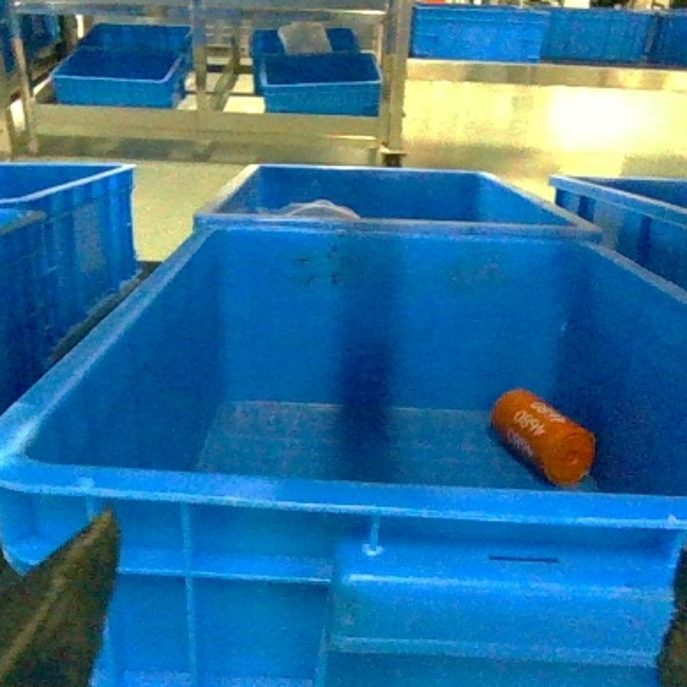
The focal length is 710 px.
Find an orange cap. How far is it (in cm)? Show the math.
Pixel: (543, 435)
Edge pixels: (495, 406), (589, 469)
Apparent span = sqrt((589 - 495)**2 + (469 - 406)**2) = 113 px
Physical span ~ 8.7 cm
Depth = focal length * physical span / apparent span = 710 * 8.7 / 113 = 54.7 cm
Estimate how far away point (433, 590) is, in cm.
18.4
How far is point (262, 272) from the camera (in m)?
0.578
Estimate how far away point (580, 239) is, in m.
0.567
